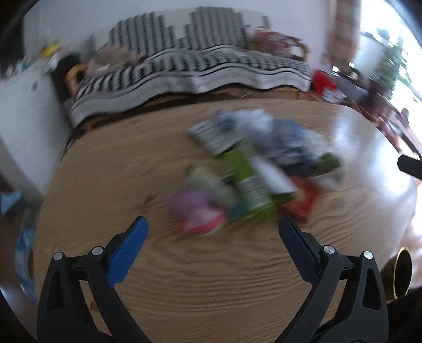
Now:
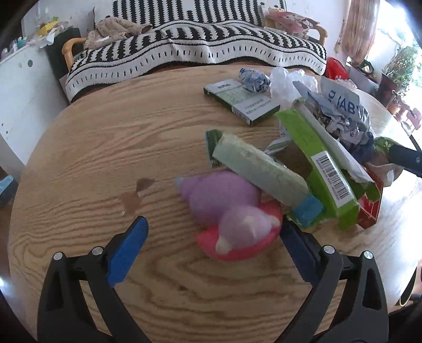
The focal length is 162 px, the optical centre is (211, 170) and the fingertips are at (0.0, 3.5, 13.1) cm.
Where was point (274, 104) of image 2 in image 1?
[237, 139]
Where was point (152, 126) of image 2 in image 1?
[153, 160]
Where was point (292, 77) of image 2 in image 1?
[250, 117]
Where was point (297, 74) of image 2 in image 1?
[255, 113]
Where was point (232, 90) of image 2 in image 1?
[208, 130]
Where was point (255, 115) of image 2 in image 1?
[221, 149]
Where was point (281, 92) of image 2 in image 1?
[242, 129]
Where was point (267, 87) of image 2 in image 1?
[232, 127]
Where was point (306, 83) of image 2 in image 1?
[259, 122]
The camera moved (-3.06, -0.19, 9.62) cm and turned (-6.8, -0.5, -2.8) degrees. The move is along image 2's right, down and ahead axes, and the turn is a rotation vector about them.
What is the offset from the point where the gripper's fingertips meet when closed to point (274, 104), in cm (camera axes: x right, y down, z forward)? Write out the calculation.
Same point in image 1: (237, 139)
Lens distortion: too large to triangulate
Estimated depth ~ 19.1 cm
Right of the camera ~ 8.4 cm
Down from the camera ~ -8.8 cm
From the fingertips = (right, down, depth) - fingertips = (8.4, -8.8, 19.1) - (0.0, 3.5, 13.1) = (8.4, -12.3, 6.0) cm
Would closing now pinch that exact spot? no
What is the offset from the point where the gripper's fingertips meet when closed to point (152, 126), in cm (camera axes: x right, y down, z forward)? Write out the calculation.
Same point in image 1: (153, 160)
Lens distortion: too large to triangulate
Estimated depth ~ 19.1 cm
Right of the camera ~ -7.5 cm
Down from the camera ~ -5.6 cm
From the fingertips = (right, down, depth) - fingertips = (-7.5, -5.6, 19.1) - (0.0, 3.5, 13.1) = (-7.5, -9.1, 6.0) cm
Would closing now pinch that exact spot? no
